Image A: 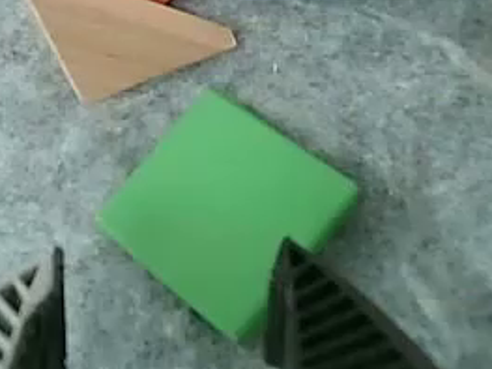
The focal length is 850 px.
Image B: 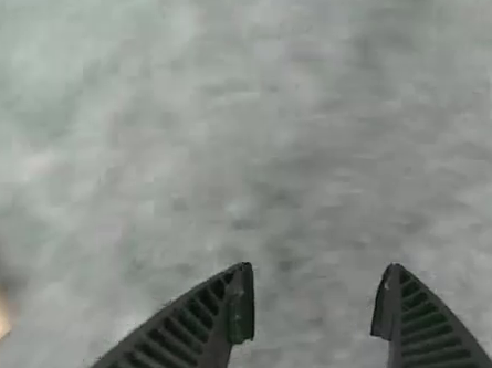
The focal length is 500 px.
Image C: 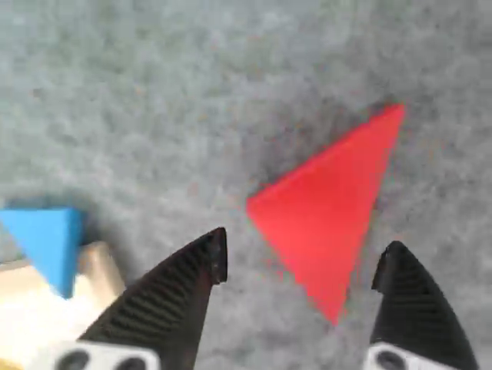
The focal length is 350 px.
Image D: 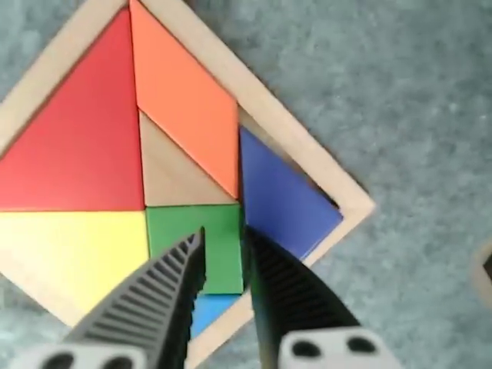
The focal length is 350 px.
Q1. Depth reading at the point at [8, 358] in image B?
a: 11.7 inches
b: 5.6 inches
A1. b

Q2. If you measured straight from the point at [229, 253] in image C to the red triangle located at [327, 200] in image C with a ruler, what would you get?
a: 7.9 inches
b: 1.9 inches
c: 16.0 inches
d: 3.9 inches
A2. b

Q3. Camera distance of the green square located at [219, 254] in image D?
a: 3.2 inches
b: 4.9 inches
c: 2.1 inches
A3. b

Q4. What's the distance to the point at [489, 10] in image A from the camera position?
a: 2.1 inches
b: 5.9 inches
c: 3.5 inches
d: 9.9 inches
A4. b

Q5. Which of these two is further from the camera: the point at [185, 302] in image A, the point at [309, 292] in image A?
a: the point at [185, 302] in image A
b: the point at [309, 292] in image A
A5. a

